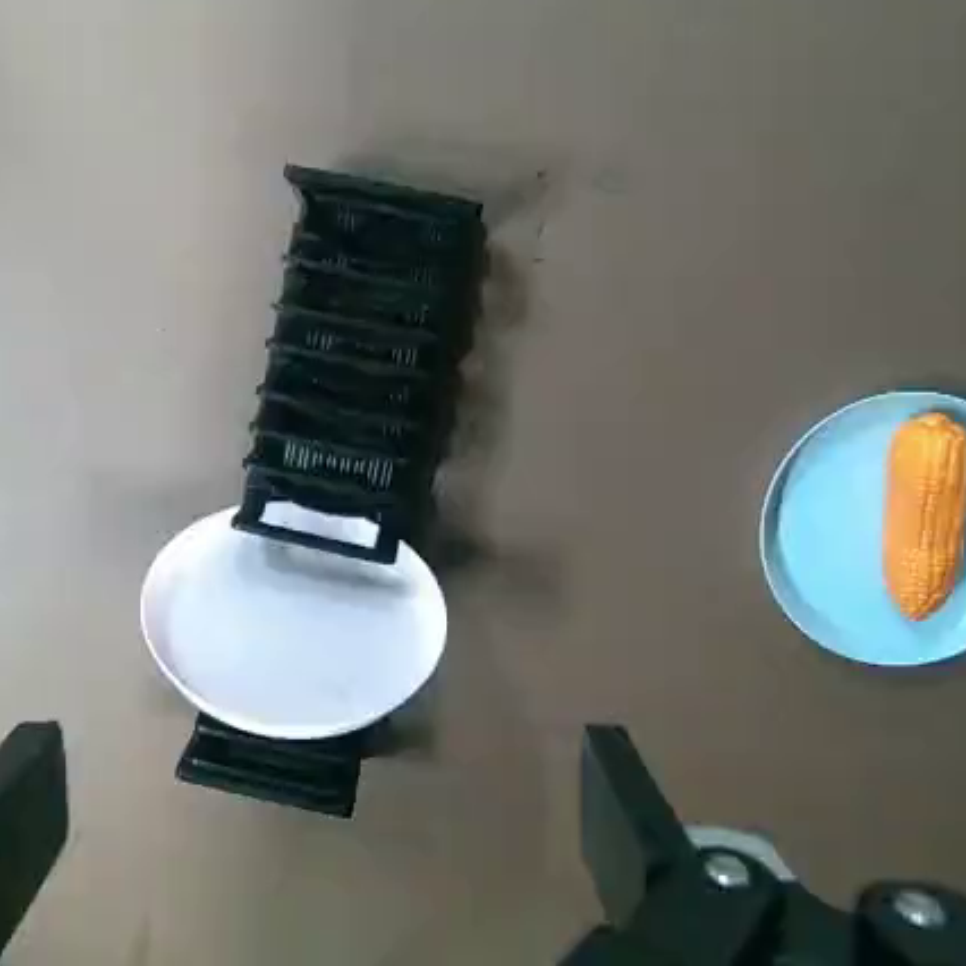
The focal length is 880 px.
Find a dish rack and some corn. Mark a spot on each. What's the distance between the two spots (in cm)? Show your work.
Dish rack: at (377, 309), depth ≈ 56.7 cm
Corn: at (930, 454), depth ≈ 55.2 cm
Offset across the image ≈ 36.3 cm
Depth offset = 56.7 − 55.2 = 1.5 cm
Straight-line distance = √(offset across the image² + depth offset²) = √(36.3² + 1.5²) = 36.3 cm
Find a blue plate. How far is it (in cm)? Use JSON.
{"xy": [819, 540], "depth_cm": 60.0}
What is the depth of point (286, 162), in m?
0.596
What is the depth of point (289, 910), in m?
0.672
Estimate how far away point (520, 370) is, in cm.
60.4
